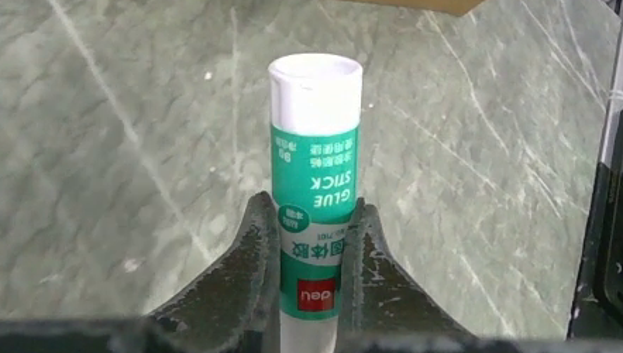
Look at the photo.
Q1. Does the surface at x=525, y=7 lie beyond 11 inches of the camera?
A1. yes

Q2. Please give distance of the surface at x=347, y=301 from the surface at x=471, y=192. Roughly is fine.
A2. around 11 inches

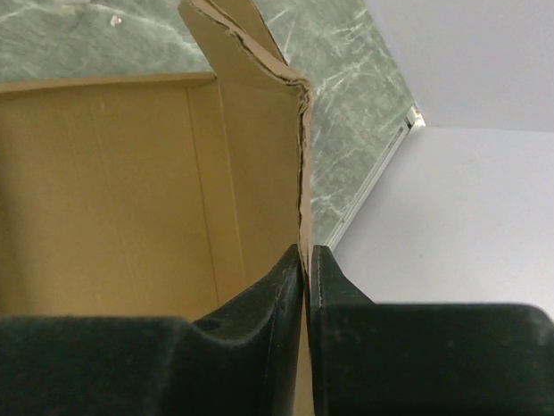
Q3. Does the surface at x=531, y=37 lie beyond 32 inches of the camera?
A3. no

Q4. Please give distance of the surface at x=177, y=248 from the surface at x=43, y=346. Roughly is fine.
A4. around 15 inches

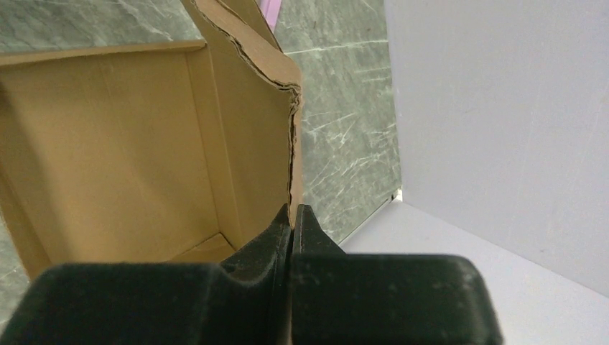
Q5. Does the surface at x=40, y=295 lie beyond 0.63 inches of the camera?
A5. yes

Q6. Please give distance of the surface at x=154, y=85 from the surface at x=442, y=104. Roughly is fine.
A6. around 17 inches

